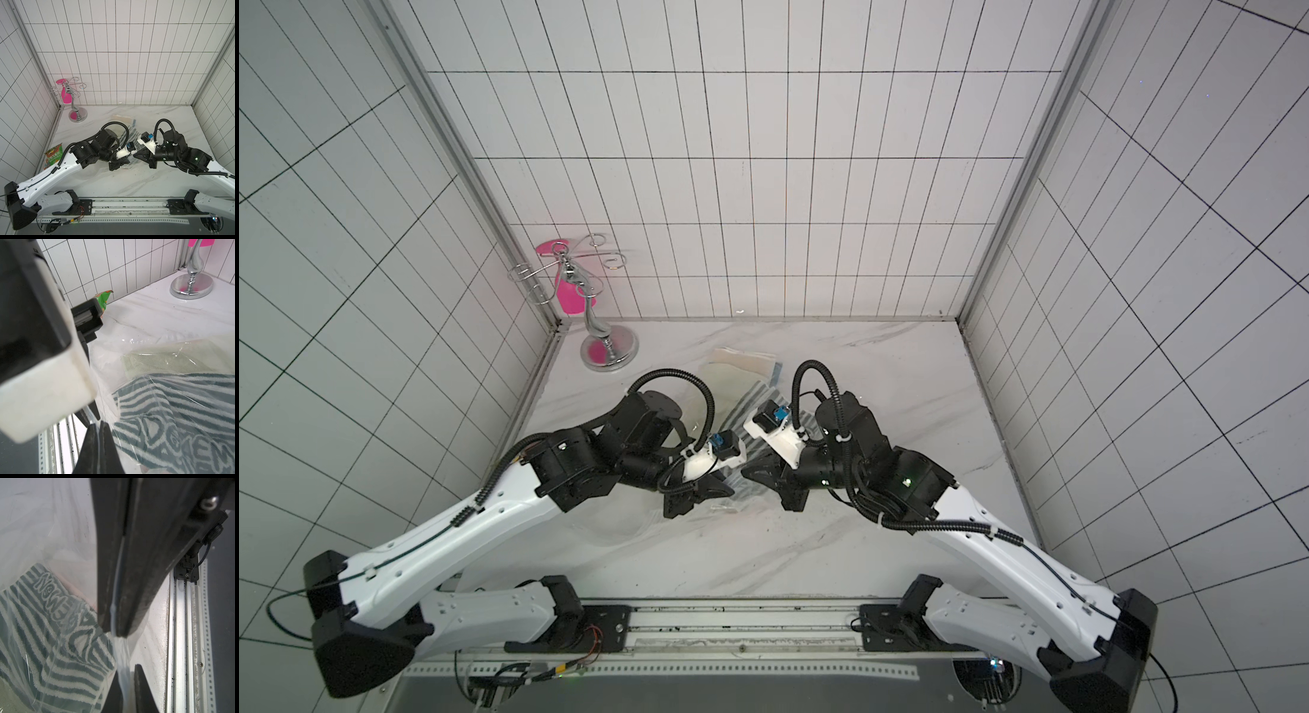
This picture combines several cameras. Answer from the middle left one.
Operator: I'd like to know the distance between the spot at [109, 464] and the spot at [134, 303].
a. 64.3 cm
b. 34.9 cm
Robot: a
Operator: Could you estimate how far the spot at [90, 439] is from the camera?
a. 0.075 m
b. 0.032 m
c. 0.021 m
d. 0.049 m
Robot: a
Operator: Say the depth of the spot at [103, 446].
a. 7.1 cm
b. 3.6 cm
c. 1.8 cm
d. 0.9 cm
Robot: a
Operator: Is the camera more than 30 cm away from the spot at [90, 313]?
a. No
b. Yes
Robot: a
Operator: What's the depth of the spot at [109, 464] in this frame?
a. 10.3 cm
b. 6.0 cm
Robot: b
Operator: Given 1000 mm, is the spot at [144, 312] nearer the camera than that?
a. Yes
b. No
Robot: a
